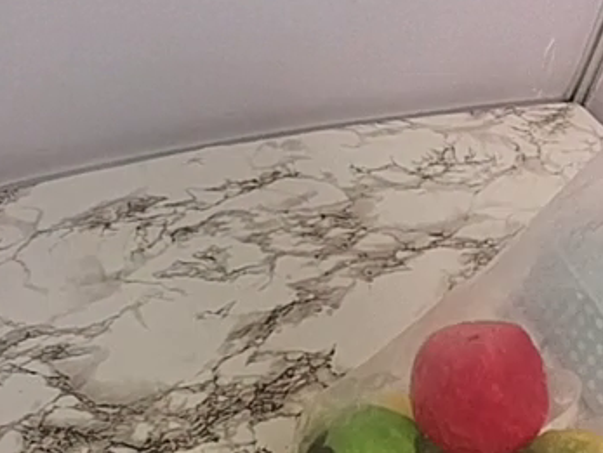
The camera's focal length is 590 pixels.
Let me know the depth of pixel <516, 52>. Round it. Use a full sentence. Relative to the camera, pixel <516, 52> sits at a depth of 0.78 meters.
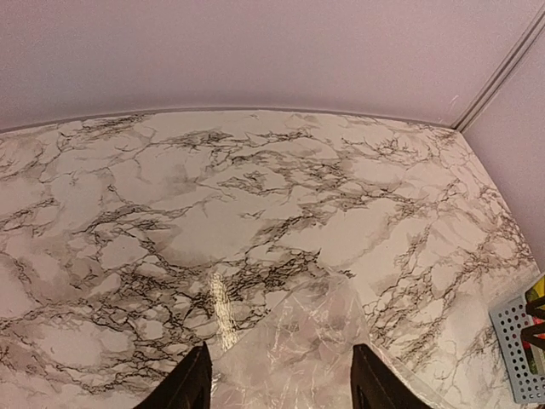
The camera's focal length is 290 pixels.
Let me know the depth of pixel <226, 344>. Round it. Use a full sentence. Relative to the camera, pixel <226, 344> sits at a depth of 0.28 meters.
